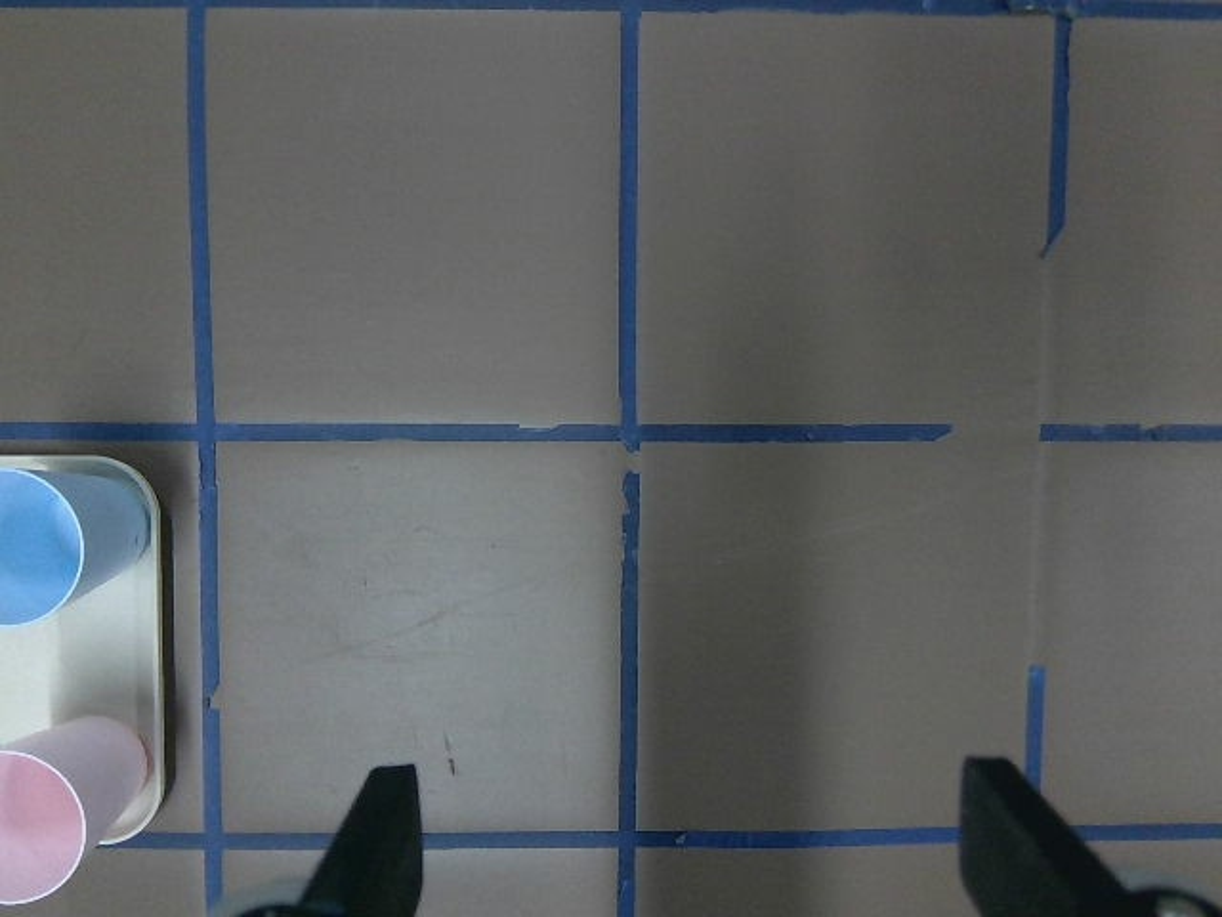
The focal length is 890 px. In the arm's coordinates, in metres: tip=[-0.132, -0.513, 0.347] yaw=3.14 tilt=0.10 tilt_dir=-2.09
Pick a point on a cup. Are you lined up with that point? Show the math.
Cup: at (69, 778)
Going straight down, the gripper lands at: (614, 544)
Offset right in the image ≈ -0.266 m
Offset up in the image ≈ -0.095 m
Image right, in the arm's axes = (cos(yaw), sin(yaw)) = (cos(3.14), sin(3.14)) = (-1.000, 0.002)
Image up, in the arm's axes = (-sin(yaw), cos(yaw)) = (-0.002, -1.000)
Move = offset right * image right + offset up * image up = -0.266 * (-1.000, 0.002) + (-0.095) * (-0.002, -1.000) = (0.266, 0.094) m
New position = tip + move = (-0.132, -0.513) + (0.266, 0.094) = (0.134, -0.419) m
Length of the move = sqrt(0.266^2 + 0.094^2) = 0.282 m
Lined up (within 0.02 m)? 0.282 >= 0.02, so no
